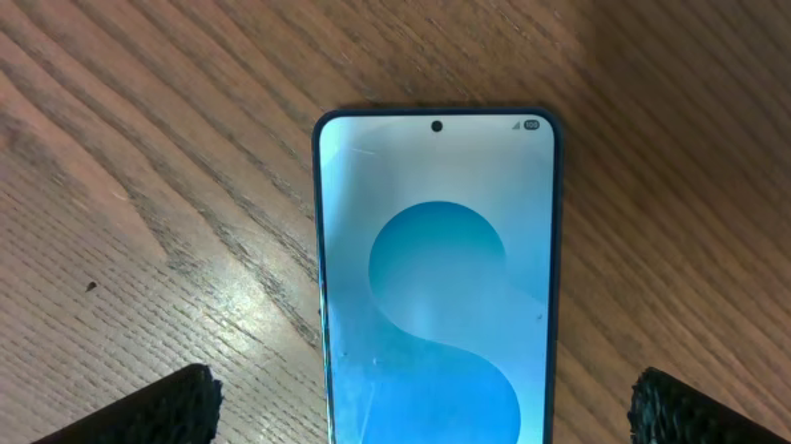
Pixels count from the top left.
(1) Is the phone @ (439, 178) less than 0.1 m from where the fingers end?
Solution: Yes
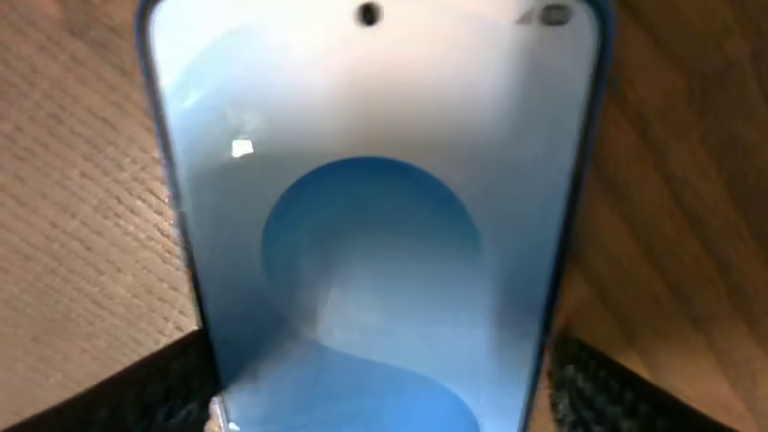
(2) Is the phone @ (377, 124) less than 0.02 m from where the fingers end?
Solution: No
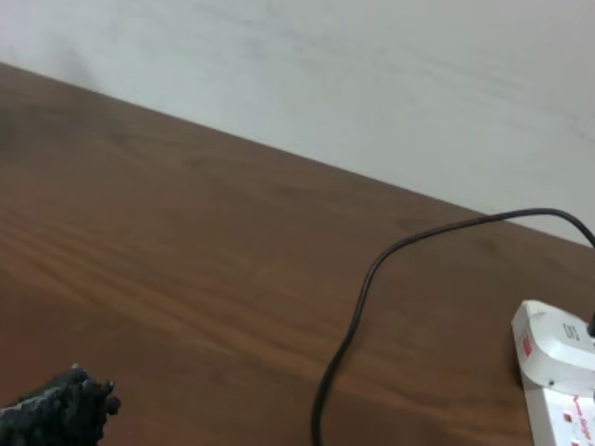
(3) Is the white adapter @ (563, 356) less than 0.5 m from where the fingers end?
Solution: Yes
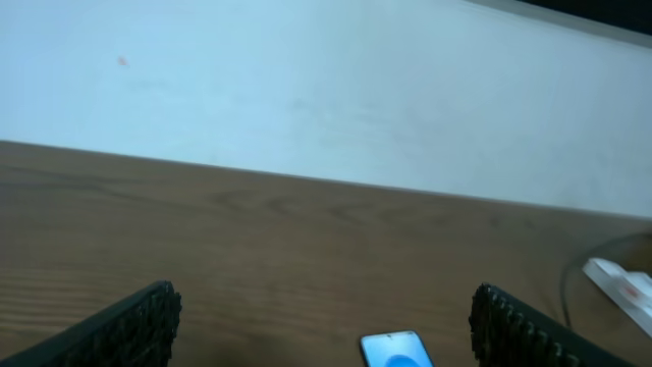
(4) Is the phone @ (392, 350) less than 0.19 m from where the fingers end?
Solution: No
